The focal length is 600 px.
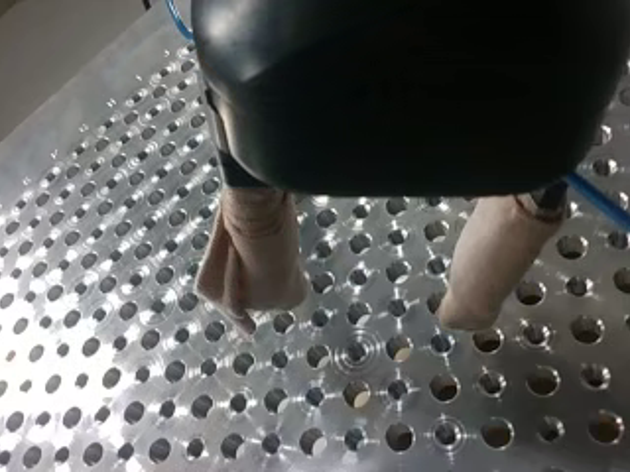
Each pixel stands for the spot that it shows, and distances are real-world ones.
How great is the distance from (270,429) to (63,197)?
0.574 feet

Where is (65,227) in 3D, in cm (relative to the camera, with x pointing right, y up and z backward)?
(-11.8, 0.4, -29.1)

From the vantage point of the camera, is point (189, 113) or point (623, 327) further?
point (189, 113)

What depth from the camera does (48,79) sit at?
1819 mm

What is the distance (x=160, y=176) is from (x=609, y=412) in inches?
8.31

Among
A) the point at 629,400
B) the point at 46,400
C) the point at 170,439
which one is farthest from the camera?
the point at 46,400

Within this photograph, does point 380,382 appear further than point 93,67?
No

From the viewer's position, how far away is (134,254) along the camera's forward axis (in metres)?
0.263

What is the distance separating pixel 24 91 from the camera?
1836 mm

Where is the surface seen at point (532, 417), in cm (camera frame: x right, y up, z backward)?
(6.1, -5.1, -16.3)

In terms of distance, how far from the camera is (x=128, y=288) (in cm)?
25.4

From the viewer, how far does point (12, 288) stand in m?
0.283

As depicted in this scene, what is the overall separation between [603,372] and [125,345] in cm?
17.2

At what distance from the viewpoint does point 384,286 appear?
20.5 centimetres

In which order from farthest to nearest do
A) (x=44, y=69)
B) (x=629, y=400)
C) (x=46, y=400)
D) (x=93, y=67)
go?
(x=44, y=69)
(x=93, y=67)
(x=46, y=400)
(x=629, y=400)

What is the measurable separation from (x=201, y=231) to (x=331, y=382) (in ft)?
0.309

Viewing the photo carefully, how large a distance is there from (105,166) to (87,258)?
5.4cm

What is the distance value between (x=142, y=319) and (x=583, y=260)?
165 millimetres

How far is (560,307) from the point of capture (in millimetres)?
176

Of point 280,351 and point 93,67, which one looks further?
point 93,67

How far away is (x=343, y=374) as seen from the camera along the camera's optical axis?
0.194m

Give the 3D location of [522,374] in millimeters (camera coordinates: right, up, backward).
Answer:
(60, -40, -171)

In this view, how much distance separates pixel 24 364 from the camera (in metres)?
0.254
